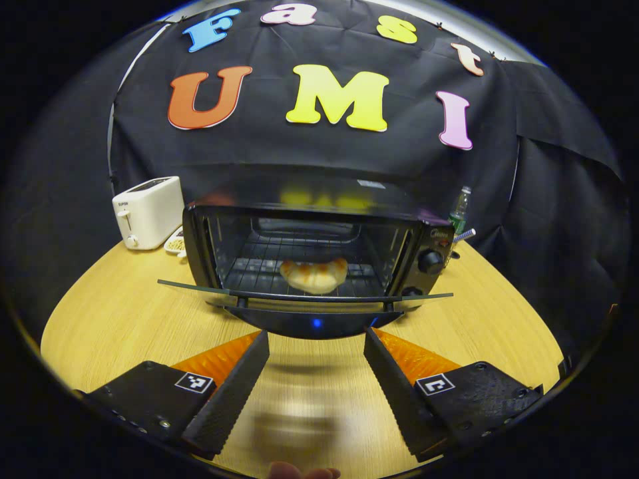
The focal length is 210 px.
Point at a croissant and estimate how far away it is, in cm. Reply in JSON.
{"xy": [314, 278], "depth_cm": 28.3}
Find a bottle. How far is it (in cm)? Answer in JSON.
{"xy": [459, 208], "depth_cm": 50.5}
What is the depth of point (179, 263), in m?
0.363
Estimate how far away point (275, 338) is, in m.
0.251
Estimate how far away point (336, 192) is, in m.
0.280
